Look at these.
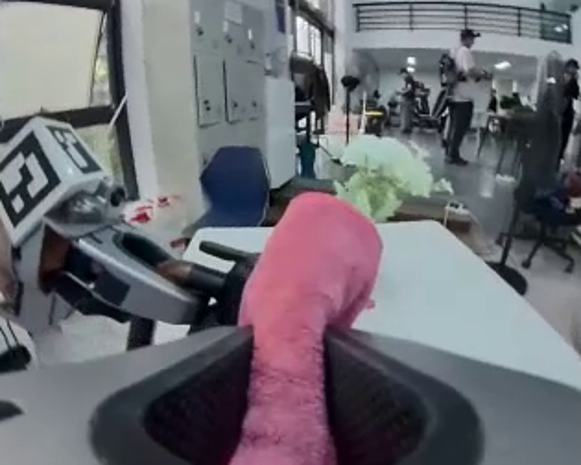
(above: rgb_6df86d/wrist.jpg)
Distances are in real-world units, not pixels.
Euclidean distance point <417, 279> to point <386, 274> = 66 mm
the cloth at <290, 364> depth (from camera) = 93 mm
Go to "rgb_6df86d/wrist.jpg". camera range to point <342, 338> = 95 mm
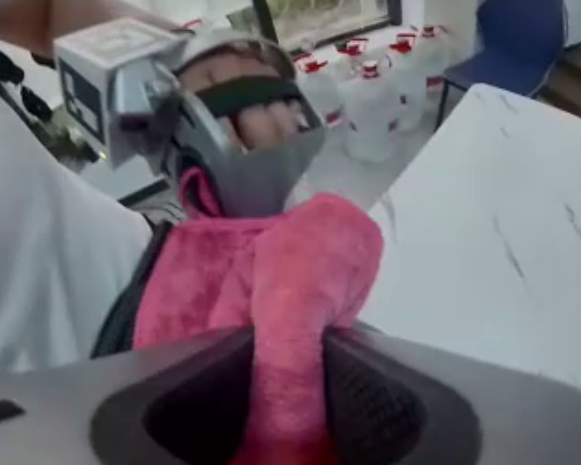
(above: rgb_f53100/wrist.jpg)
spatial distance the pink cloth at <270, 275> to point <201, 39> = 153 mm
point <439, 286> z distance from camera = 306 mm
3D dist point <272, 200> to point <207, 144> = 51 mm
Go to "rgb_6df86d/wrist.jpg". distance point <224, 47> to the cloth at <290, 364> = 1996 mm
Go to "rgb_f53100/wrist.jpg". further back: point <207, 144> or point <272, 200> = point <272, 200>
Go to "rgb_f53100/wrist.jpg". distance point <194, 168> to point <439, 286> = 294 mm
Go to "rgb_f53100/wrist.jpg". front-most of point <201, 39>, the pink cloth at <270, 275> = the pink cloth at <270, 275>
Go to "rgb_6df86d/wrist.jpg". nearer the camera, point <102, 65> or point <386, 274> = point <386, 274>
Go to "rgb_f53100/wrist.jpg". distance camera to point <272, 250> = 116 mm
